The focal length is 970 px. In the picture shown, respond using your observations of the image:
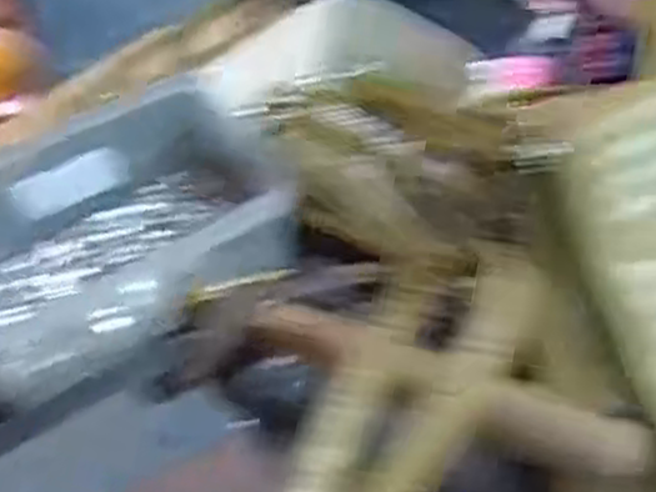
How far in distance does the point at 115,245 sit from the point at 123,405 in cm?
18.4

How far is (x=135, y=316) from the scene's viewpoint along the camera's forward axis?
556 mm

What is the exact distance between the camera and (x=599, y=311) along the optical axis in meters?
0.40

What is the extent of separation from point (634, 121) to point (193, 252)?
0.902 ft

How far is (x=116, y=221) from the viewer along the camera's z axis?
58.2 centimetres

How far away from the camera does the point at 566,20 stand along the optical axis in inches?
26.78

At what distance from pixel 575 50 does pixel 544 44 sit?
0.02 meters

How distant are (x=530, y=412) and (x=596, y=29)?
0.35 meters

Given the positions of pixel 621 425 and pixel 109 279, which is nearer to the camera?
pixel 621 425

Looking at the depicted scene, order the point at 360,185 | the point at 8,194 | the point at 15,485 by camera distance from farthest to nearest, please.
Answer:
the point at 8,194
the point at 360,185
the point at 15,485

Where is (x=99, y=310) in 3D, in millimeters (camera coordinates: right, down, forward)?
(-132, 37, 554)

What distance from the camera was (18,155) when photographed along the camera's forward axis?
55.7 cm

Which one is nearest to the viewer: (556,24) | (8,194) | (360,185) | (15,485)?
(15,485)

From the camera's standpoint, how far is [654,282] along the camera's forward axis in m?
0.39

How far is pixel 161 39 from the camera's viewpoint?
0.75 meters

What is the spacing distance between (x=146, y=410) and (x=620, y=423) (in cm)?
19.3

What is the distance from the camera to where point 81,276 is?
0.57 m

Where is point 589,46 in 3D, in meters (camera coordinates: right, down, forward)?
(0.174, -0.133, 0.657)

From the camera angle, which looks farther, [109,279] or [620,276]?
[109,279]

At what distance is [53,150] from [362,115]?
0.18m

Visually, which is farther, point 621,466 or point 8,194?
point 8,194

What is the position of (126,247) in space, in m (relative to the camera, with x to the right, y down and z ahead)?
(-0.121, 0.001, 0.578)

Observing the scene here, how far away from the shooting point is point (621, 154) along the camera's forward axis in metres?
0.40
